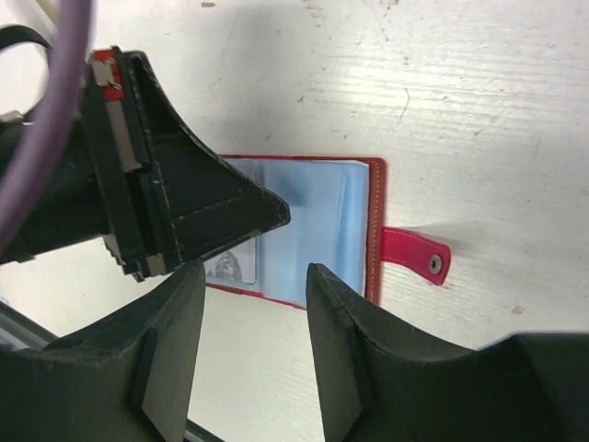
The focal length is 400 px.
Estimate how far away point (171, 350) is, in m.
0.091
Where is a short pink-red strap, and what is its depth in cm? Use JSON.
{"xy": [415, 252], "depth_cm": 22.9}
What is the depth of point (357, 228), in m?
0.243
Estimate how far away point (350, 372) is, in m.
0.076
